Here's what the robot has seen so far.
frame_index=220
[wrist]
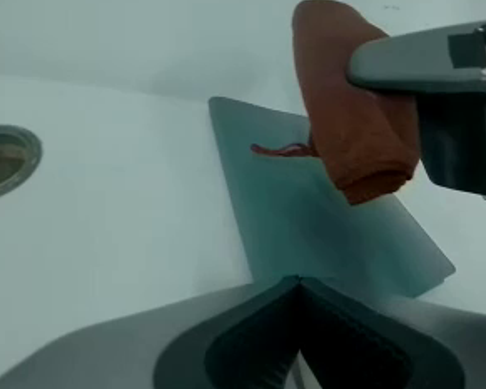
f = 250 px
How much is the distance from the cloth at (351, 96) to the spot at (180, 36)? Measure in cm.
Approx. 18.4 cm.
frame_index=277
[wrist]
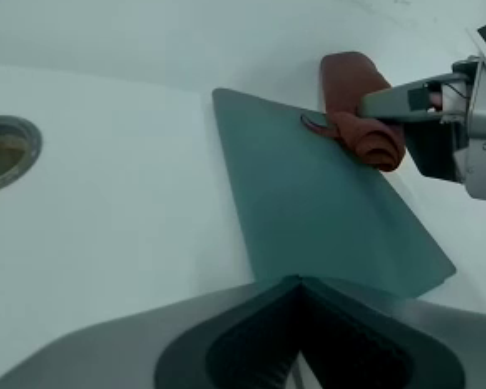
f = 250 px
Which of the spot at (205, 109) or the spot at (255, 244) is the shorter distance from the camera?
The spot at (255, 244).
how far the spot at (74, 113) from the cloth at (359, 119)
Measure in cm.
Approx. 25.2 cm.
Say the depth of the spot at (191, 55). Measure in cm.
Approx. 23.5 cm.
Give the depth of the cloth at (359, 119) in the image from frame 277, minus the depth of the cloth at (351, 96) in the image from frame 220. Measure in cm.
9.3 cm.
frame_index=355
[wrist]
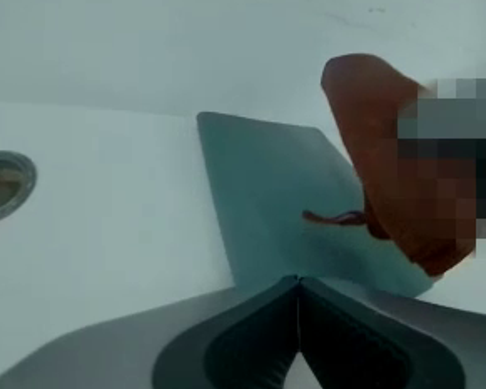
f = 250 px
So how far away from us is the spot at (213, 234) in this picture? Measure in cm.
Approx. 18.0 cm.
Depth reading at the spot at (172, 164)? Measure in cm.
Approx. 22.0 cm.
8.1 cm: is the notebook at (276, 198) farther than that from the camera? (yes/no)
Yes.
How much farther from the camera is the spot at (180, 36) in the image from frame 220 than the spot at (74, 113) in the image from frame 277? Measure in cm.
3.8 cm.
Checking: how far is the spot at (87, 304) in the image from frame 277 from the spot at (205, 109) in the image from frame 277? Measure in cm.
Approx. 19.1 cm.
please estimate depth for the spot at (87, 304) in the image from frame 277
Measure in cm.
Approx. 11.1 cm.
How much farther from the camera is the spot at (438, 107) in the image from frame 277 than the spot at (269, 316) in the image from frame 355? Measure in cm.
7.2 cm.
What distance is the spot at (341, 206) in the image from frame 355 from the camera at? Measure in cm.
Approx. 20.8 cm.
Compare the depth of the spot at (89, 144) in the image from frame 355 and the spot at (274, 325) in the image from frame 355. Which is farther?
The spot at (89, 144) in the image from frame 355.
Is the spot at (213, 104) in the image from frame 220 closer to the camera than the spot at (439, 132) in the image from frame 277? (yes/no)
No.
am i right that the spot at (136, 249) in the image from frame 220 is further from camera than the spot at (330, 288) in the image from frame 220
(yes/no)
Yes.
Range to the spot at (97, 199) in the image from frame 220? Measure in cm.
Approx. 15.2 cm.
